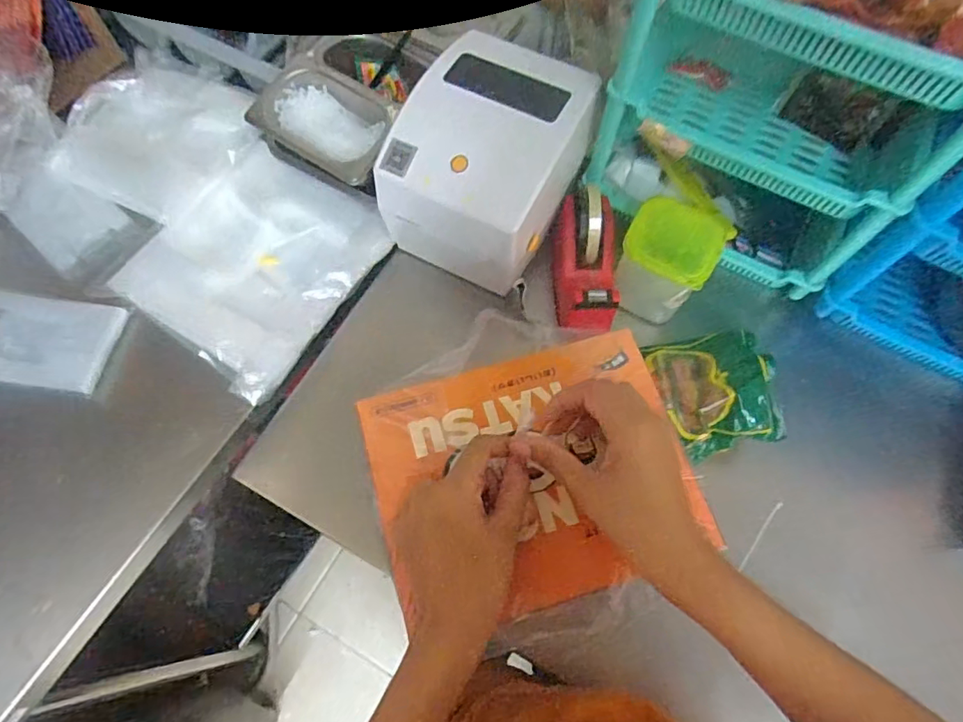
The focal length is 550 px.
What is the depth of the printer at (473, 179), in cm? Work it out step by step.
Edge pixels: (537, 52), (431, 264)
True size ≈ 26.2 cm
Apparent size = √((537 − 431)² + (264 − 52)²) = 237 px
Distance from the camera = focal length × true size / apparent size = 550 × 26.2 / 237 = 60.8 cm
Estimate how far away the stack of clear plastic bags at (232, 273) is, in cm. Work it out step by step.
Edge pixels: (365, 198), (220, 370)
True size ≈ 26.5 cm
Apparent size = √((365 − 220)² + (370 − 198)²) = 225 px
Distance from the camera = focal length × true size / apparent size = 550 × 26.5 / 225 = 64.8 cm
